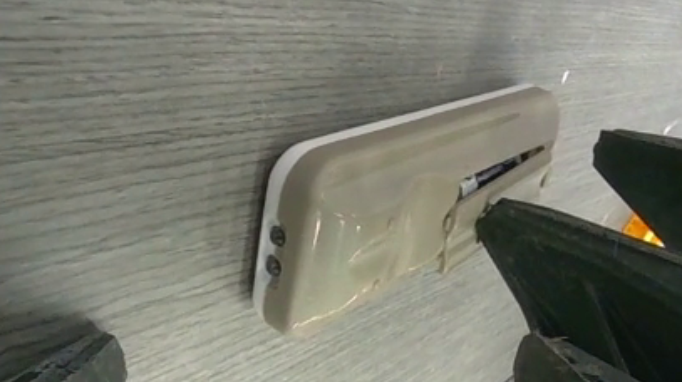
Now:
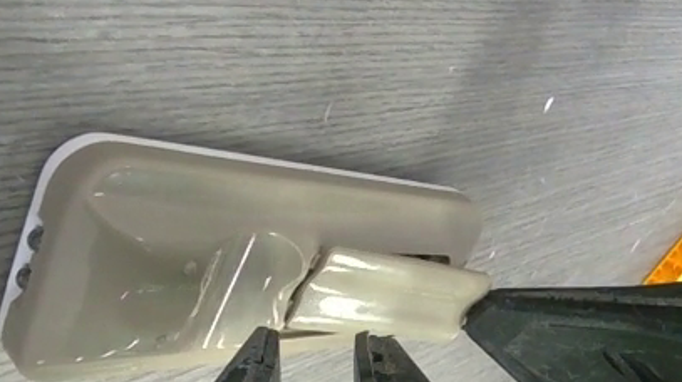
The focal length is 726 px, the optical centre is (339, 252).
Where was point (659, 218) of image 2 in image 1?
hidden
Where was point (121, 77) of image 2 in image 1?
[333, 22]
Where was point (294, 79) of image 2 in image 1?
[425, 36]
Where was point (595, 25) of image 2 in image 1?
[598, 9]
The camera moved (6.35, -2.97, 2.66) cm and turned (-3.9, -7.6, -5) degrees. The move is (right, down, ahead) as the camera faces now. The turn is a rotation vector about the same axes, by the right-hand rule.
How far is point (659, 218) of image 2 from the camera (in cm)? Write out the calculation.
Same point in image 1: hidden, so can't triangulate
Depth by eye ~ 40.0 cm
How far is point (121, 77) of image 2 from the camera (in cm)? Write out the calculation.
Same point in image 1: (333, 22)
Lens distortion: small
Without the rotation = (333, 22) rotated by (3.9, 7.6, 5) degrees = (454, -32)
Shift in x = 454 - 121 = 333 px
Pixels from centre = 454 - 339 = 115 px
Depth = (focal length * move right - pixels from centre * move ahead) / shift = (726 * 6.35 - 115 * 2.66) / 333 = (4610.1 - 305.9) / 333 = 4304.2 / 333 = 12.9 cm
